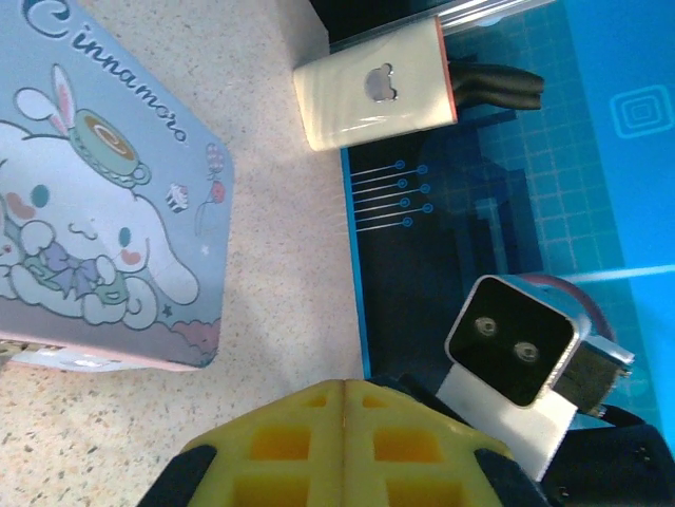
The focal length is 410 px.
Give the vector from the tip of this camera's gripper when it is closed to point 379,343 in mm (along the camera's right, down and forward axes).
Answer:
(72, 125, 629)

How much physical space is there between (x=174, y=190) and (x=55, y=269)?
0.072 meters

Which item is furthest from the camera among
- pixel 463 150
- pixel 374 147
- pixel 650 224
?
pixel 374 147

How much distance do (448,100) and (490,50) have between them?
1.048ft

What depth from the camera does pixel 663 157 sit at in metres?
0.608

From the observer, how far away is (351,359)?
0.612 m

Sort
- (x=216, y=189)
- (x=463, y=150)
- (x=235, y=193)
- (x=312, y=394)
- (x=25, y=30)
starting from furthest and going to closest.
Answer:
1. (x=463, y=150)
2. (x=235, y=193)
3. (x=216, y=189)
4. (x=25, y=30)
5. (x=312, y=394)

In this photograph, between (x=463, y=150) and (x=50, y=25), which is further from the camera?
(x=463, y=150)

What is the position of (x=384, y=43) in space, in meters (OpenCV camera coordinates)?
(0.060, -0.266, 0.520)

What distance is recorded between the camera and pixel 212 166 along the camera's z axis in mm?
227

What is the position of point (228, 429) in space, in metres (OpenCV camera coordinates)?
(-0.018, 0.030, 0.069)

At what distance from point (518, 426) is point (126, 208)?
181mm

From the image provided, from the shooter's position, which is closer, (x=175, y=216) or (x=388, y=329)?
(x=175, y=216)

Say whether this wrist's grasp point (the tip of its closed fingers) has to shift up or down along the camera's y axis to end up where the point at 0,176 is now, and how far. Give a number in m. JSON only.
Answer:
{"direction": "up", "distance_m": 0.057}

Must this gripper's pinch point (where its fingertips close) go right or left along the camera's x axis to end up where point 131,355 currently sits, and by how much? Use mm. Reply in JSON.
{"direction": "left", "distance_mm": 81}

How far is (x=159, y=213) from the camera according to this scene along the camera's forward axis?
0.602ft

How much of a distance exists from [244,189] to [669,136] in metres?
0.635

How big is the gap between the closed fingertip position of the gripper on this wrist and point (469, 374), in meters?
0.097

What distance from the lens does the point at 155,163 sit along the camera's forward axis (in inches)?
7.30

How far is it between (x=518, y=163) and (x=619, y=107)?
0.169 meters

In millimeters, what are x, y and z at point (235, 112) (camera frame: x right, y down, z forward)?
(-101, -139, 407)

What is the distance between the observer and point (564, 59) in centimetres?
68.6

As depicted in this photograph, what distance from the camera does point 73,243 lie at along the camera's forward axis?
0.141 meters

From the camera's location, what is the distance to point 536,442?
16.2 cm

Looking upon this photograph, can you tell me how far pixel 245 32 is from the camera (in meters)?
0.451

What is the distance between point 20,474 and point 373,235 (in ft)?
2.067

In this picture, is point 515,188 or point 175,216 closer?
point 175,216
